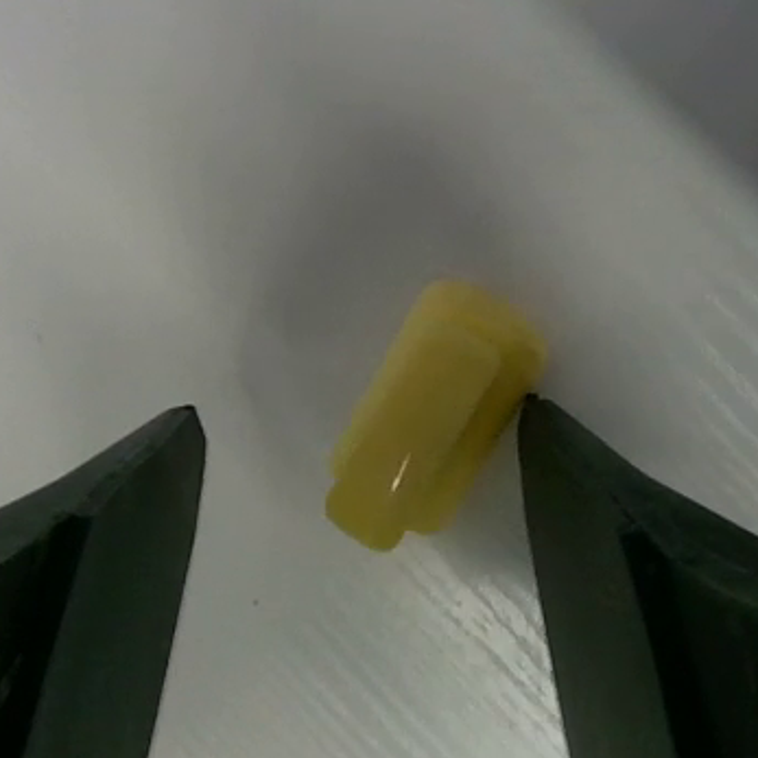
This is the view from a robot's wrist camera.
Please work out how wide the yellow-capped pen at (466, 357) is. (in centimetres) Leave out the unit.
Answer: 2.3
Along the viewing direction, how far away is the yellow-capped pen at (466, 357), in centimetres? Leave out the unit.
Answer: 13.7
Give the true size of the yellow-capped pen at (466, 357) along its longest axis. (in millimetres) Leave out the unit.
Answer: 46
